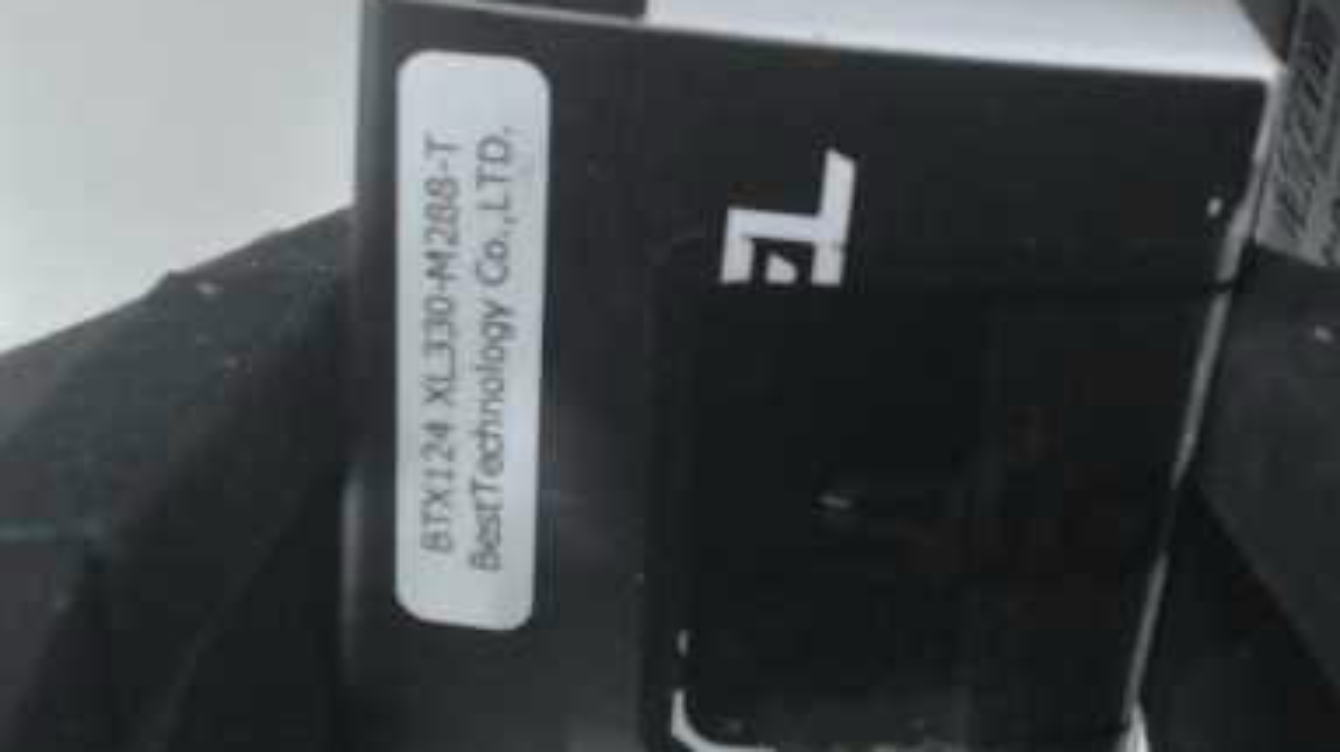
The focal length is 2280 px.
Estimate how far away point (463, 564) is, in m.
0.13
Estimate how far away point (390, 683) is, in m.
0.14
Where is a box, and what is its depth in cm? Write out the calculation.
Location: (806, 131)
Edge pixels: (358, 321), (1198, 399)
Apparent size = sqrt((1198 - 358)**2 + (399 - 321)**2) = 844 px
Actual size ~ 4.7 cm
Depth = focal length * actual size / apparent size = 2280 * 4.7 / 844 = 12.7 cm
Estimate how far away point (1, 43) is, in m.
0.18
